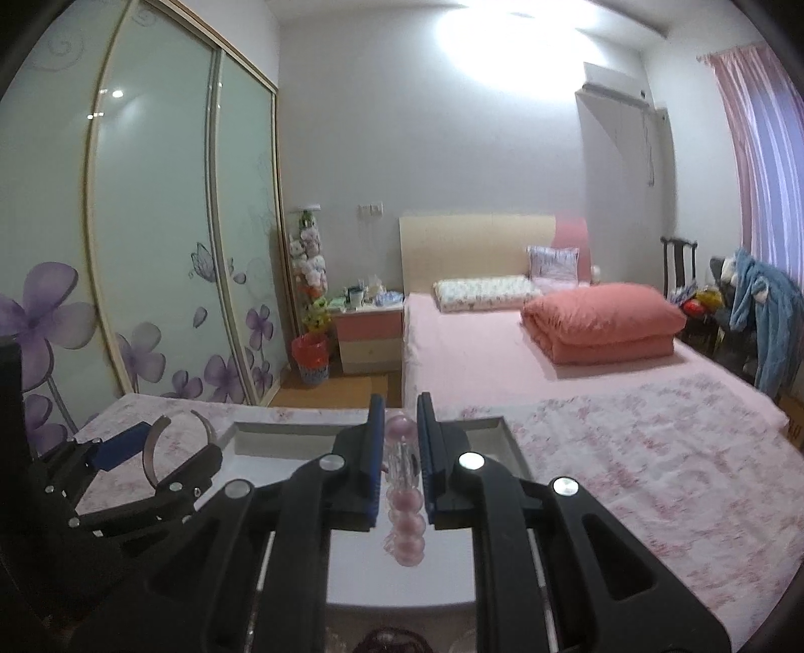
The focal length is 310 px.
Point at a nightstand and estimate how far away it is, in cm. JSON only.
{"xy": [370, 332], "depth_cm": 201.7}
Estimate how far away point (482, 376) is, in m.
1.098
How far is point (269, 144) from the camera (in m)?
1.840
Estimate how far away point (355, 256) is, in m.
2.215
